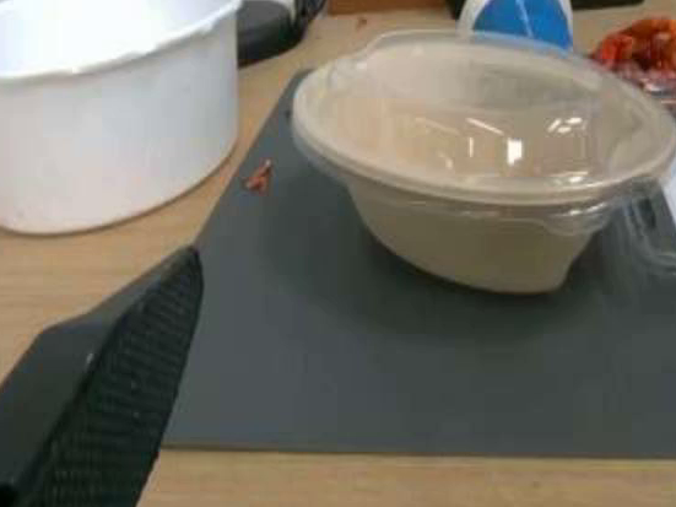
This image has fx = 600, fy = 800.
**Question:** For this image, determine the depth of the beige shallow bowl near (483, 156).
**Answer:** 26.2 centimetres

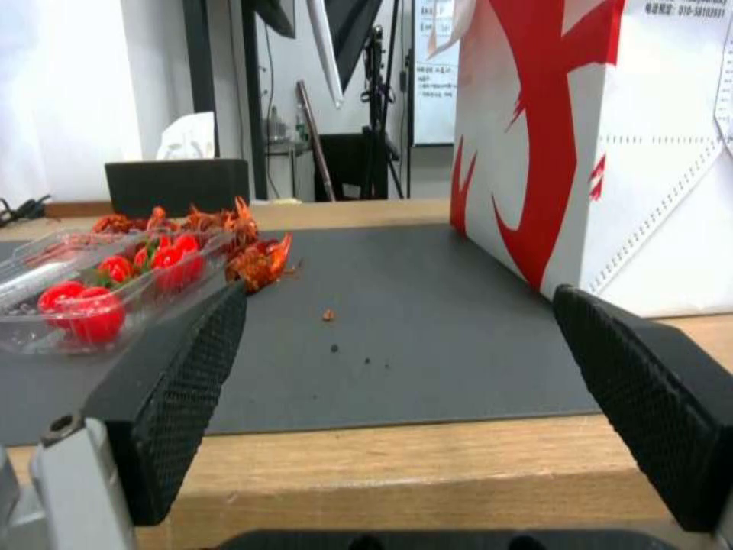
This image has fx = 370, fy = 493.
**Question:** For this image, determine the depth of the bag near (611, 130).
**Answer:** 23.6 centimetres

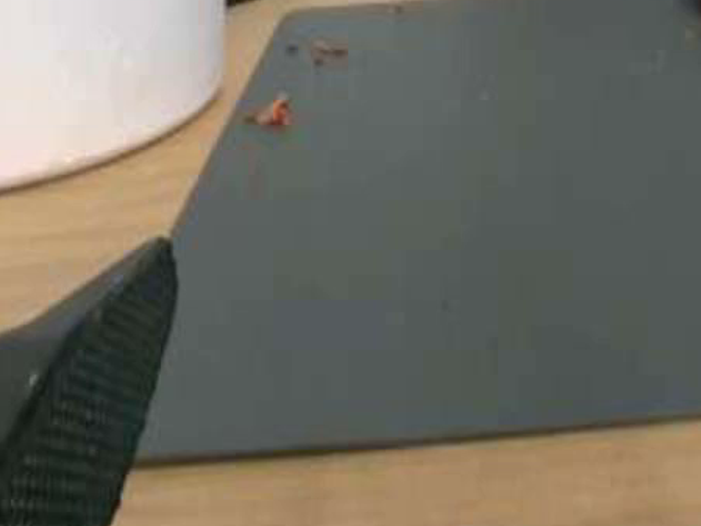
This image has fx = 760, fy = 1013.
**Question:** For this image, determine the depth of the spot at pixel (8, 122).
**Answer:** 30.7 centimetres

